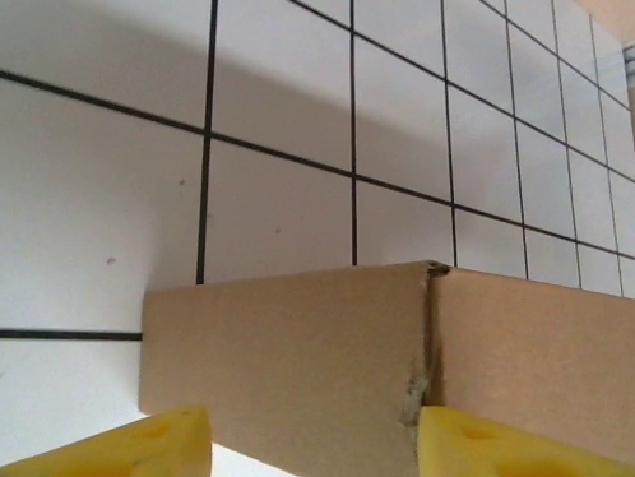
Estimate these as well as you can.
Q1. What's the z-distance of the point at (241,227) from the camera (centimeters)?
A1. The depth is 25.5 centimeters.

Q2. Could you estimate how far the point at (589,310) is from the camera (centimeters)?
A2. Maybe 14.7 centimeters.

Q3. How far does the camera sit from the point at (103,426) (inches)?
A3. The depth is 7.8 inches.

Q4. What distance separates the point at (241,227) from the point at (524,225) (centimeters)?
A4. Estimated: 28.5 centimeters.

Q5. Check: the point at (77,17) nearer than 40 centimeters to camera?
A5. Yes

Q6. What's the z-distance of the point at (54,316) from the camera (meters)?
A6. Its depth is about 0.193 meters.

